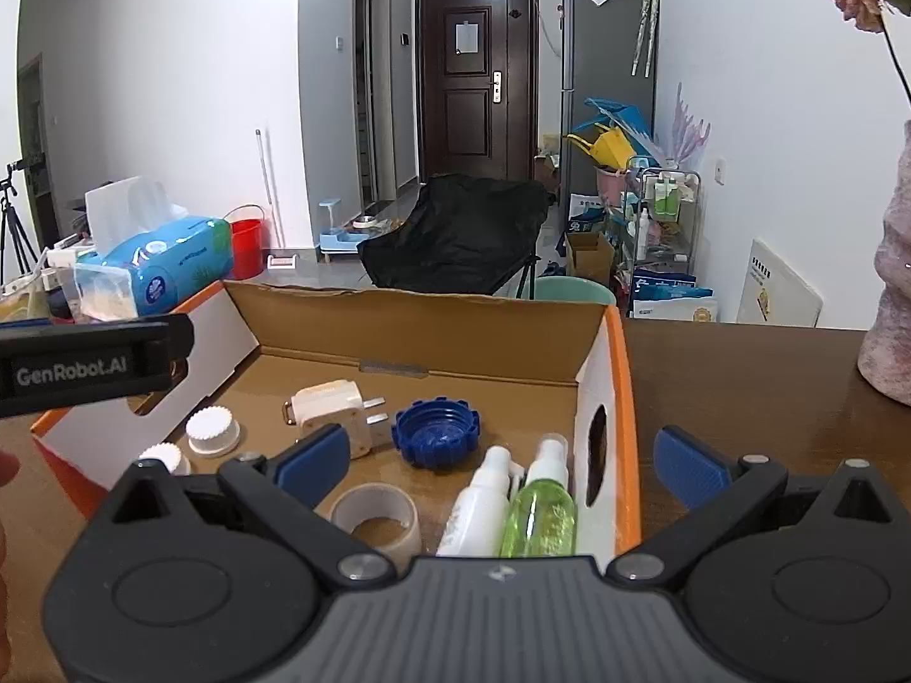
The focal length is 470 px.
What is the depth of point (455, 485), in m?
0.263
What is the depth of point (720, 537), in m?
0.062
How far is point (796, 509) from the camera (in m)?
0.074
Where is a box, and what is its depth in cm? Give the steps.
Location: (591, 256)
Edges: (568, 259), (613, 259)
Apparent span = 613 - 568 = 45 px
Physical span ≈ 20.6 cm
Distance = focal length * physical span / apparent span = 470 * 20.6 / 45 = 215.2 cm
